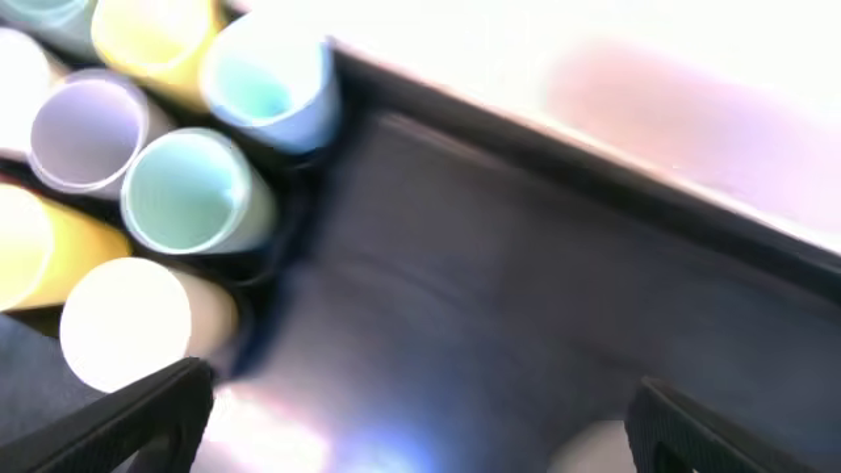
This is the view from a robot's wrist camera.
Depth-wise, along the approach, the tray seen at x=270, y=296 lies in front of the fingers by 20.0 cm.
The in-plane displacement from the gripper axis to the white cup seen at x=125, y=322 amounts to 17.3 cm left and 8.4 cm down.
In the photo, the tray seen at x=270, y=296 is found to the left of the gripper.
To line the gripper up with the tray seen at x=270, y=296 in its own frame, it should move 11.8 cm left and 11.8 cm down.
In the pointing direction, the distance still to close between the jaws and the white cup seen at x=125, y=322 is 12.4 cm.
